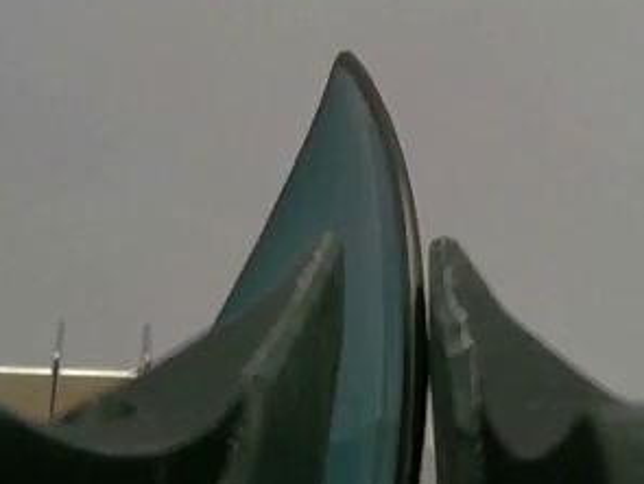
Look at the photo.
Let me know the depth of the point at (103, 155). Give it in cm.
About 39.4 cm.

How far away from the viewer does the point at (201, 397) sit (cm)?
About 8.2 cm.

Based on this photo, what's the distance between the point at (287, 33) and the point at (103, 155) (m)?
About 0.099 m.

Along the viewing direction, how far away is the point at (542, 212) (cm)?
About 44.6 cm.

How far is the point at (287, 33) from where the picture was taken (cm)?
About 38.7 cm.

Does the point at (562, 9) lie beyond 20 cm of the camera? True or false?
True.

